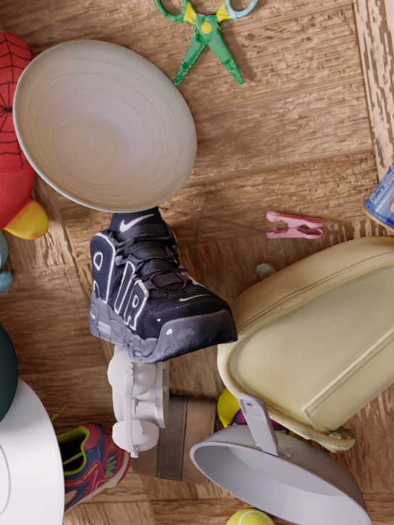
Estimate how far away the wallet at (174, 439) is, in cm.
80.1
